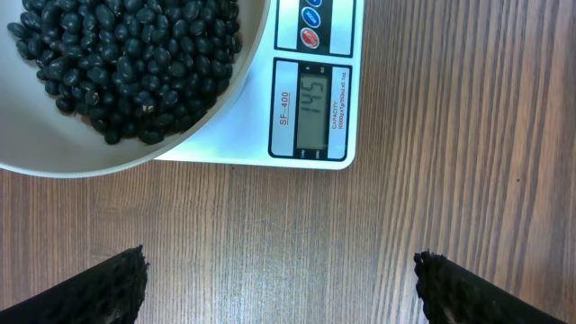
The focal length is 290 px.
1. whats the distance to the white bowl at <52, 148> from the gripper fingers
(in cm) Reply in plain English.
The distance from the fingertips to the white bowl at <52, 148> is 13.3 cm.
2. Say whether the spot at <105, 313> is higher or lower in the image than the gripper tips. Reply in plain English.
In the image, the spot at <105, 313> appears lower than the gripper tips.
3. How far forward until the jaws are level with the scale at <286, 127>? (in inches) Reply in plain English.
The gripper's remaining advance to be level with the scale at <286, 127> is 4.7 in.
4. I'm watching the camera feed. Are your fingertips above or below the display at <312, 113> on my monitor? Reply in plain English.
The fingertips appear below the display at <312, 113> in the photo.
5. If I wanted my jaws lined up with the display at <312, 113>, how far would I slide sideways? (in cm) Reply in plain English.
The off-center distance of the display at <312, 113> from the gripper centerline is 1.7 cm to the right.
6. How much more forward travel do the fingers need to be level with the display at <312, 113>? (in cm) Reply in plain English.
Looking down the gripper's axis, the fingertips are behind the display at <312, 113> by 12.5 cm.
